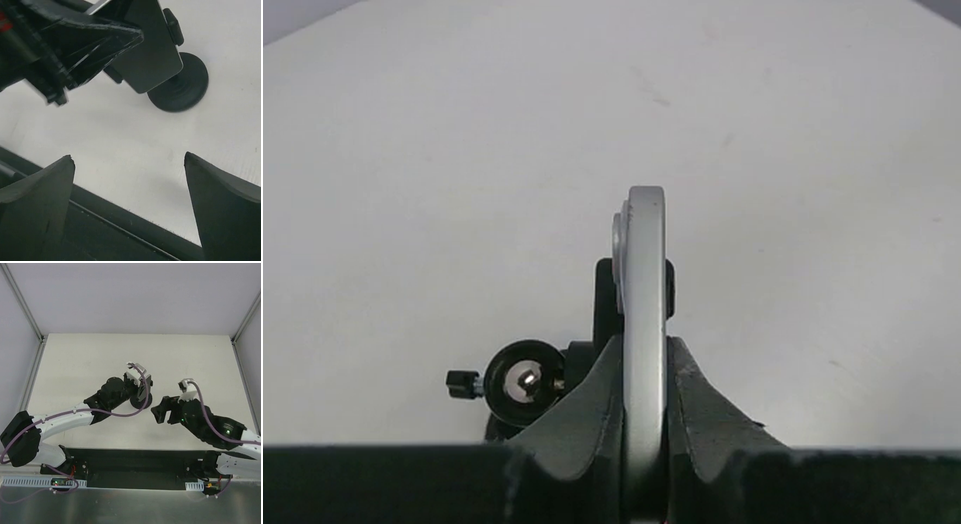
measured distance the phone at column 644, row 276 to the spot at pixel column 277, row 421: 32.9 cm
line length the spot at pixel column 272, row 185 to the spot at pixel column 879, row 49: 53.2 cm
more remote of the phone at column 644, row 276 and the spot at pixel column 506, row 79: the spot at pixel column 506, row 79
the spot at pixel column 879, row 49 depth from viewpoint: 50.5 cm
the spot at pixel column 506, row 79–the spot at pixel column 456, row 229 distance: 15.7 cm
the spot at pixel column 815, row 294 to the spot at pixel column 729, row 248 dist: 6.9 cm
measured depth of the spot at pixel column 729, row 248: 39.9 cm
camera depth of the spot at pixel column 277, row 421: 34.6 cm
